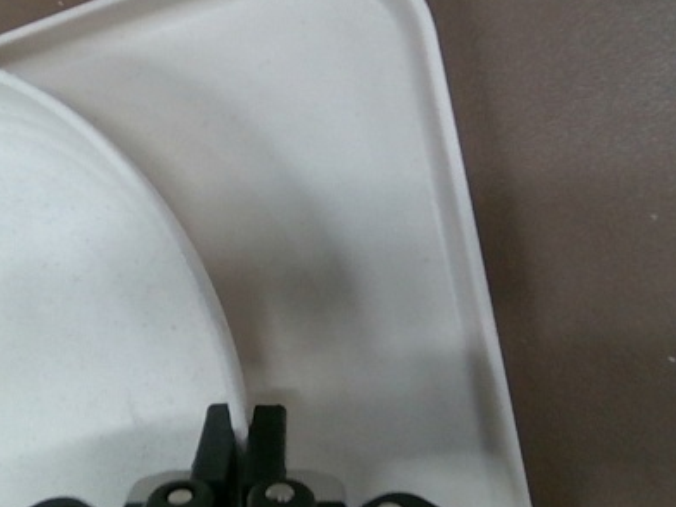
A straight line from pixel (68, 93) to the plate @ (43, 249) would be 5 cm long.
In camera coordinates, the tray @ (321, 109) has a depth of 17 cm.
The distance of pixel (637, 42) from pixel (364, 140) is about 6 cm.
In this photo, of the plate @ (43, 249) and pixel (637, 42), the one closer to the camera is pixel (637, 42).
